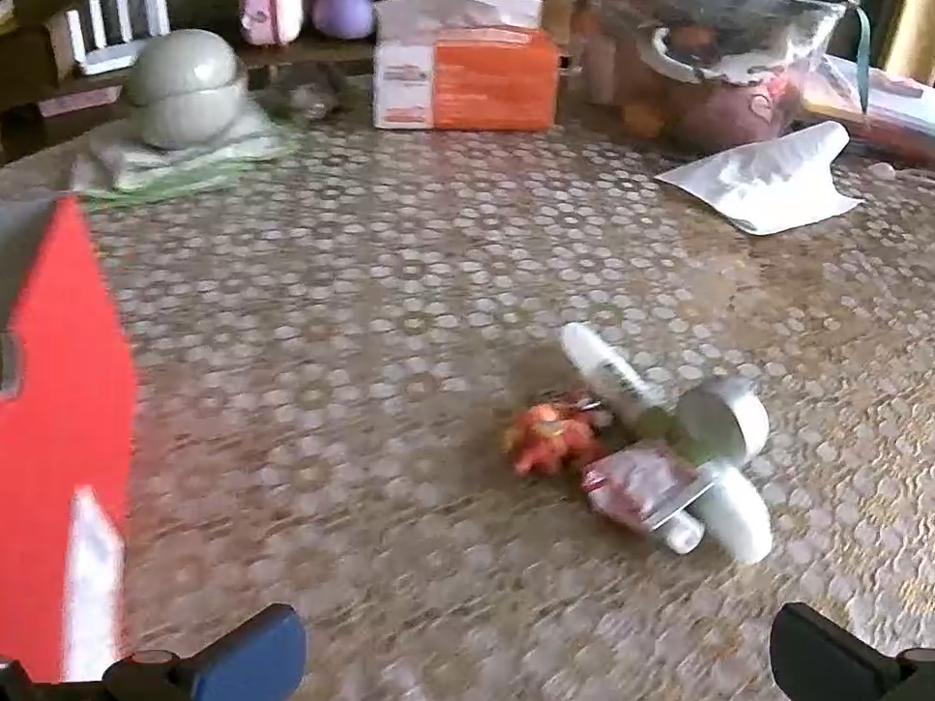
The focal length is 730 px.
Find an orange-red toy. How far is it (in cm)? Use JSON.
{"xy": [548, 436], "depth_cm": 29.4}
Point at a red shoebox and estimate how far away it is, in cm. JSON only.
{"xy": [33, 571], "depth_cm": 16.7}
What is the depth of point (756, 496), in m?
0.280
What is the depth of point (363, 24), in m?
1.449
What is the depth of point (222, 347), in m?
0.334
